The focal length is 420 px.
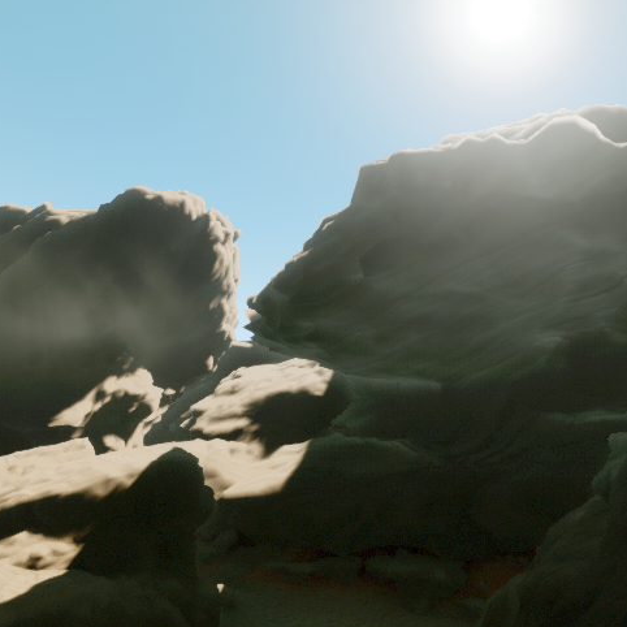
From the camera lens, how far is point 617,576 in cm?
560

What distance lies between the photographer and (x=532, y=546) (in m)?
21.0

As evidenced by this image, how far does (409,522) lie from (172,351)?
116 feet

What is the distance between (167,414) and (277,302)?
5904 cm

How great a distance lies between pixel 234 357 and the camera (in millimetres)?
63753

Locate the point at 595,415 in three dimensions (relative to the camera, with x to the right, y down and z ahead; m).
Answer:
(16.29, 5.88, 23.75)

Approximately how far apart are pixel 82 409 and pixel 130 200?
2123cm

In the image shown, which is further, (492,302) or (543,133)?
(492,302)

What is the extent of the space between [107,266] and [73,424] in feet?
47.9

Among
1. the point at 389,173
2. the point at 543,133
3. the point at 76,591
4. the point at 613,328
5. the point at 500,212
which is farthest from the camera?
the point at 613,328

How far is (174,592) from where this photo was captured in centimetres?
1178

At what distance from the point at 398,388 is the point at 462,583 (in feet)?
32.6

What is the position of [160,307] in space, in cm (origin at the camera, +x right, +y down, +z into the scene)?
(-1613, -67, 4449)

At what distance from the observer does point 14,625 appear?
9063mm

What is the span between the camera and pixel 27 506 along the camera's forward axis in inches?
514

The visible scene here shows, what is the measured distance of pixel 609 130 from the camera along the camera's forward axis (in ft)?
68.2

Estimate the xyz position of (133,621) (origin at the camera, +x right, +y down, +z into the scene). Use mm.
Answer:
(-4204, 7187, 9999)

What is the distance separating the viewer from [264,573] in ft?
79.0

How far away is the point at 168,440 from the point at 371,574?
55.6 meters

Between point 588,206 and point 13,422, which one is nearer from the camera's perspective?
point 588,206

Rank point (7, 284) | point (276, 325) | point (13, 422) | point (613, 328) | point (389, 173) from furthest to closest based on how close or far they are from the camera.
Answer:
point (7, 284) > point (13, 422) > point (613, 328) > point (276, 325) > point (389, 173)

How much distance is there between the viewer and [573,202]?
14.3 metres

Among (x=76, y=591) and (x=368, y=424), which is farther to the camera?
(x=368, y=424)
